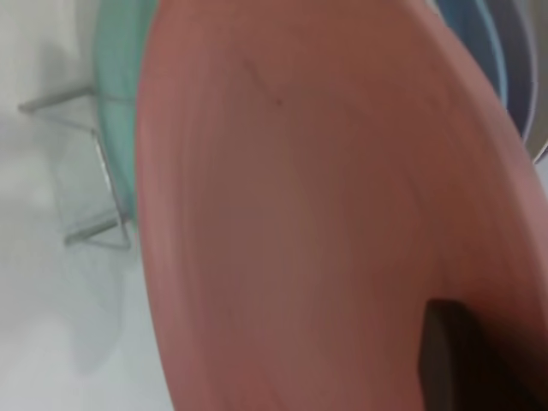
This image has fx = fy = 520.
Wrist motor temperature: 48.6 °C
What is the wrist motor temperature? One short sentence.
The wrist motor temperature is 48.6 °C.
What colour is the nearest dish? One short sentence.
The nearest dish is a pinkish red.
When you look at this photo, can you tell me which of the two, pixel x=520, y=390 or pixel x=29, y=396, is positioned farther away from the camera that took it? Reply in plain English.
The more distant is pixel x=29, y=396.
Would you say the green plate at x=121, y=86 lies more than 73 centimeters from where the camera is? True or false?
False.
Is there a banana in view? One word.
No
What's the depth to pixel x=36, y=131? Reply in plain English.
Roughly 31.9 centimeters from the viewpoint.
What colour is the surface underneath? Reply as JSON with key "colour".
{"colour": "white"}
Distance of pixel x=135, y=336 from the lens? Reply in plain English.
Pixel x=135, y=336 sits about 37.3 centimeters away.
